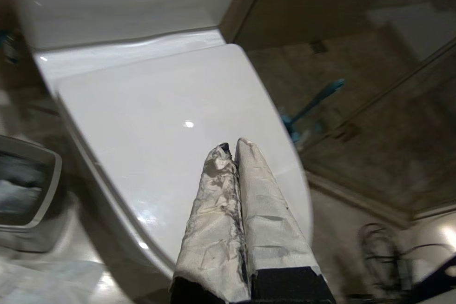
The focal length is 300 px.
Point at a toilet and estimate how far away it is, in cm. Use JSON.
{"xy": [157, 89], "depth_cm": 57.5}
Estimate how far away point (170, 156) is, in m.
0.533
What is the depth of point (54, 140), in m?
0.982
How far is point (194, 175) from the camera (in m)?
0.531
